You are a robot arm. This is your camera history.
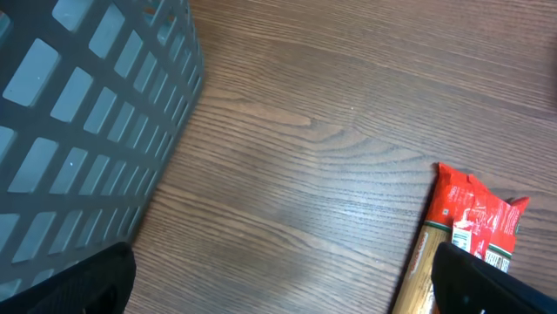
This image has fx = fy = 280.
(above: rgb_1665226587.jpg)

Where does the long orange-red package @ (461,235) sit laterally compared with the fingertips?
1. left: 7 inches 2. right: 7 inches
2
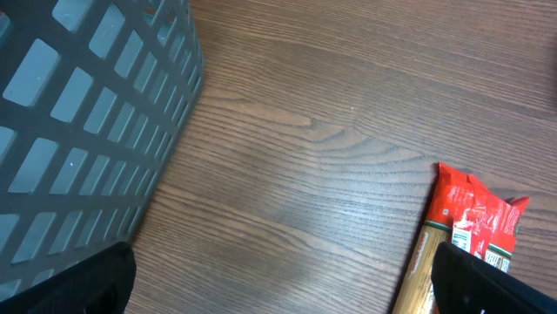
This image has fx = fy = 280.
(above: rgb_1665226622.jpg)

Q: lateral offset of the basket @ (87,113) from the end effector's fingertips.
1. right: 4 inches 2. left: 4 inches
2
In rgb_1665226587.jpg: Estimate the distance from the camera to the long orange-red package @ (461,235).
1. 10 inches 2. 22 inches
1
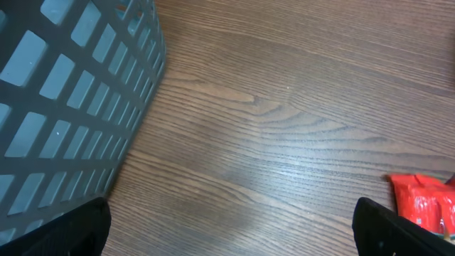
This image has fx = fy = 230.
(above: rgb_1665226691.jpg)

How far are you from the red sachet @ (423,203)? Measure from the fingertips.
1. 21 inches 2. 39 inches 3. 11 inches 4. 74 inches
3
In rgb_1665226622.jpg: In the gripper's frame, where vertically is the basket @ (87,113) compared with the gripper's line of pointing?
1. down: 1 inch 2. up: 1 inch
2
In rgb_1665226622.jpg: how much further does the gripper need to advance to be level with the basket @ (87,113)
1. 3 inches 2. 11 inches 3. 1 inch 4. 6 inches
1
